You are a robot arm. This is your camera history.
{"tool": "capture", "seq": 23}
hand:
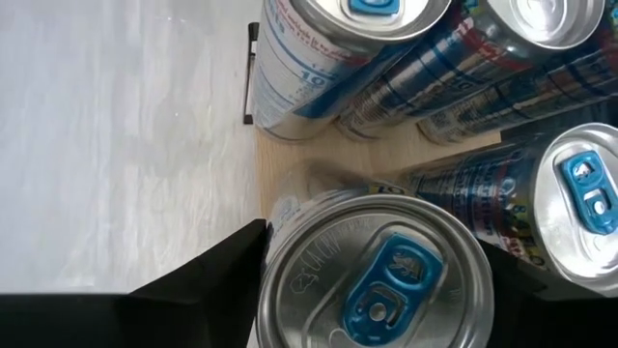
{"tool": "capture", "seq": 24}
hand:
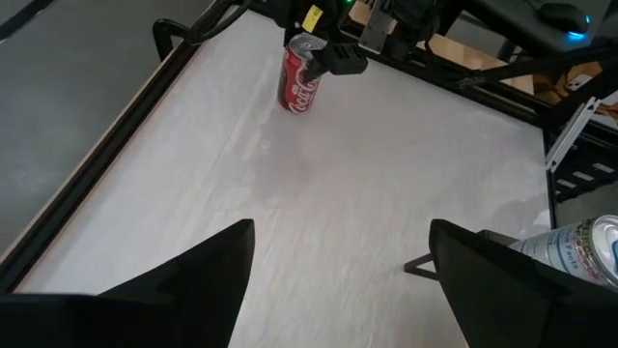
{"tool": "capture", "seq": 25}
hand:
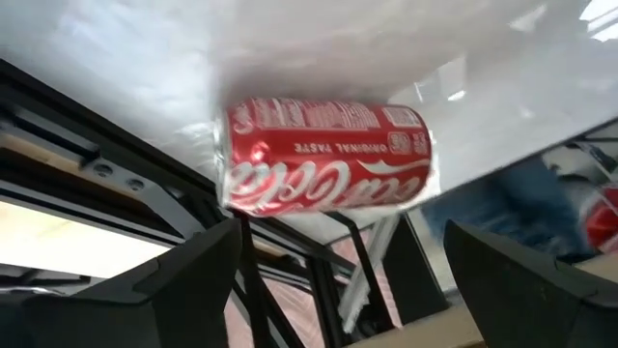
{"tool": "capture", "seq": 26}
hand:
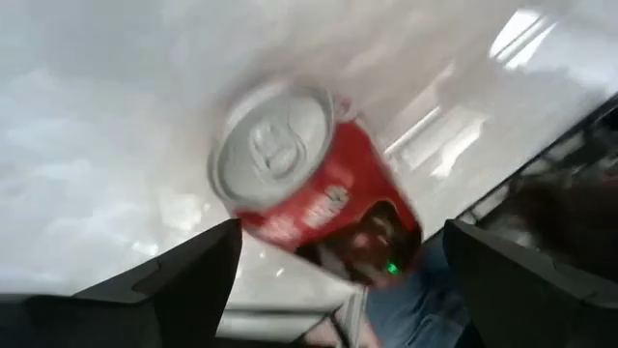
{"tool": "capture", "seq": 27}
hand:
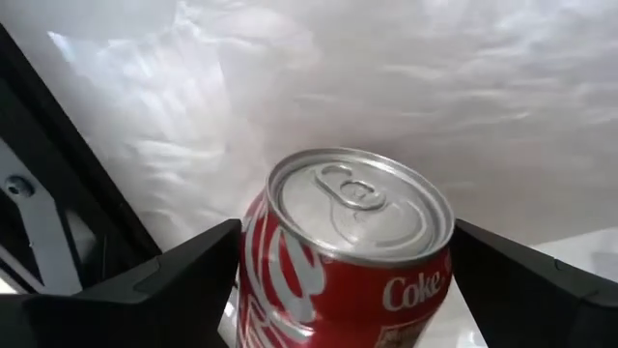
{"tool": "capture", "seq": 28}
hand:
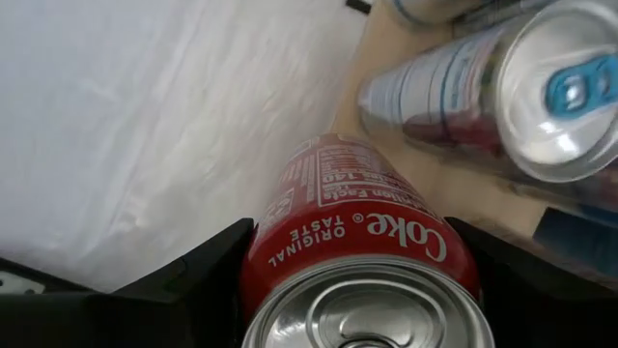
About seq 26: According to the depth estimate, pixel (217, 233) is 9.2 centimetres from the camera.
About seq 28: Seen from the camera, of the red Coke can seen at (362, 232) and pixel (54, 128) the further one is pixel (54, 128).
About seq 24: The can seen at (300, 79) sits 47.8 centimetres from the camera.
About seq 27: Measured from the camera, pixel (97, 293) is 5.9 centimetres away.
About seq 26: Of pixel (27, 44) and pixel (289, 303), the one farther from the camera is pixel (289, 303).
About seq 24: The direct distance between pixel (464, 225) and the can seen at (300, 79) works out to 36.2 centimetres.
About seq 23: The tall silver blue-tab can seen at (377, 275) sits 7.0 centimetres from the camera.
